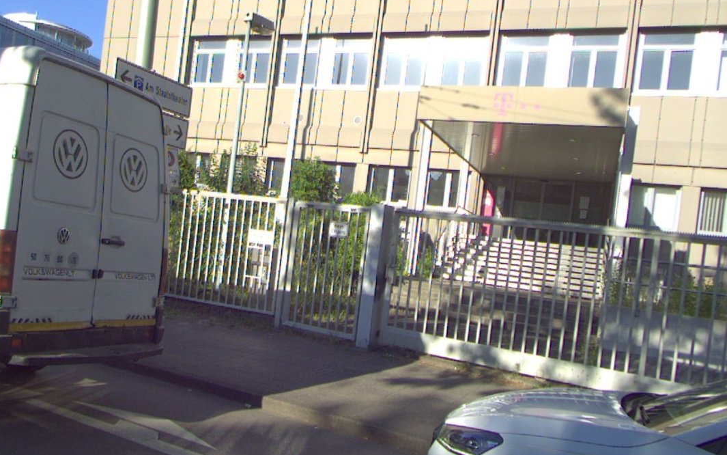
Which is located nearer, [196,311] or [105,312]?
[105,312]

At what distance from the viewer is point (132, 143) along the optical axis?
5.33m

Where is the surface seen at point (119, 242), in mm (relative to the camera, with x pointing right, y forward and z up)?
(-1969, 5208, -120)

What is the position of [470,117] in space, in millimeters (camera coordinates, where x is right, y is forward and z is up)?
(2519, 16923, 2551)

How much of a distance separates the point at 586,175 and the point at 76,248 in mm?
21656

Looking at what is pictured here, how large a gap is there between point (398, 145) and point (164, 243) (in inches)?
886

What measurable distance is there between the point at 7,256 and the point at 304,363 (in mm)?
4586

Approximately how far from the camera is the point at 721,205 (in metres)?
28.2

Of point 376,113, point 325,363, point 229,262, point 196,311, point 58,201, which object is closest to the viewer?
point 58,201

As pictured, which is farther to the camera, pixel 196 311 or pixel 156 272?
pixel 196 311

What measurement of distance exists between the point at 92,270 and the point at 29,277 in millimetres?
621

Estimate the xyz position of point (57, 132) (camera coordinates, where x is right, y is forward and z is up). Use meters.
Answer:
(-2.17, 4.55, 0.65)

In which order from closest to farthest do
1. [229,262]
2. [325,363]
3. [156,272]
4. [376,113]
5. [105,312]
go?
1. [105,312]
2. [156,272]
3. [325,363]
4. [229,262]
5. [376,113]

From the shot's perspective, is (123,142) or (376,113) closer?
(123,142)

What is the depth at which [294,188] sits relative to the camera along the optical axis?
82.8ft

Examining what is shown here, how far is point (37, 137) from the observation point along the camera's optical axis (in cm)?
440

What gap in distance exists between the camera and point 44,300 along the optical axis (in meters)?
4.46

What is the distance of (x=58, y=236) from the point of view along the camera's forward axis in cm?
452

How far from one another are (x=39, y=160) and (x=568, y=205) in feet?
78.4

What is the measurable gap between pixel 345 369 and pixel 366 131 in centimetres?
2078

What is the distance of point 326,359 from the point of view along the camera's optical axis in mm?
8662

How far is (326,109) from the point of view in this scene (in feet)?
95.2

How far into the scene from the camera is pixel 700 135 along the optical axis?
81.0 ft
